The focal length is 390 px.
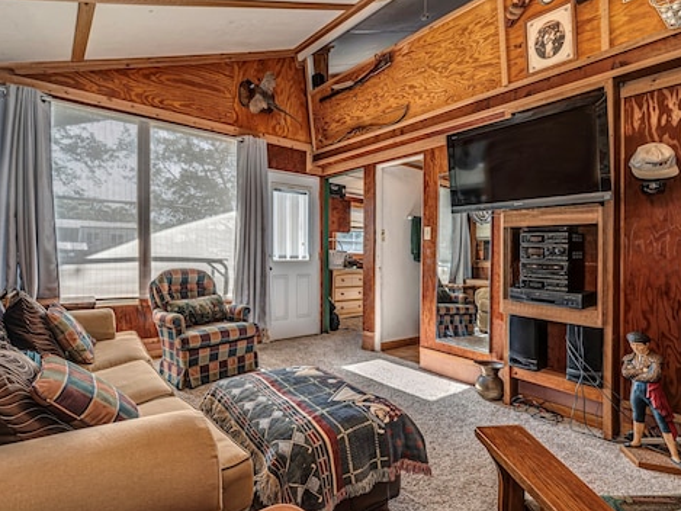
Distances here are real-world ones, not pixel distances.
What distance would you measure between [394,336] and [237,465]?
11.6ft

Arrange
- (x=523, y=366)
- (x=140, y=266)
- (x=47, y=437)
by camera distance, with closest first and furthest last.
1. (x=47, y=437)
2. (x=523, y=366)
3. (x=140, y=266)

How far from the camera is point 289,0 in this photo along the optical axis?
10.5 feet

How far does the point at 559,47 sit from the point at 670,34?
58 centimetres

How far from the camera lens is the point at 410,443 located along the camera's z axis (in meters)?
1.68

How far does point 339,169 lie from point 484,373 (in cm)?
287

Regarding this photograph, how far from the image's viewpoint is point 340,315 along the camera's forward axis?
591 cm

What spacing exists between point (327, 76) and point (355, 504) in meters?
4.43

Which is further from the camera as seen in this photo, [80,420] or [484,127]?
[484,127]

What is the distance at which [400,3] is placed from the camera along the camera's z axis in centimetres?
372

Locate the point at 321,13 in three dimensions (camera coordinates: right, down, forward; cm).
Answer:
(-19, -228, 365)

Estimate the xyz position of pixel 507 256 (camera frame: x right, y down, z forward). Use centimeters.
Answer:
(119, 0, 295)

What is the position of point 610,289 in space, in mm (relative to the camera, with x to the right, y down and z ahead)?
(1607, 202, 2494)

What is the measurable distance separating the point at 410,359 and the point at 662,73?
2953 mm

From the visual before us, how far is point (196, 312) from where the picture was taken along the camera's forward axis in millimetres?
3288

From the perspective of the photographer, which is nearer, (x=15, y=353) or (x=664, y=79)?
(x=15, y=353)

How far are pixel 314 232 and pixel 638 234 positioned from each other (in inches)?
129

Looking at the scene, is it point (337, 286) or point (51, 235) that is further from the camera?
point (337, 286)

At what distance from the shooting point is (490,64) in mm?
3100

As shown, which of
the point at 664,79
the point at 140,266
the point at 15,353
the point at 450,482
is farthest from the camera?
the point at 140,266

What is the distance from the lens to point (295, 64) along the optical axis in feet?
15.8

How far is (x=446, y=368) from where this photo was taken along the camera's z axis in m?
3.56

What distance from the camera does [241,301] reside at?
424 cm
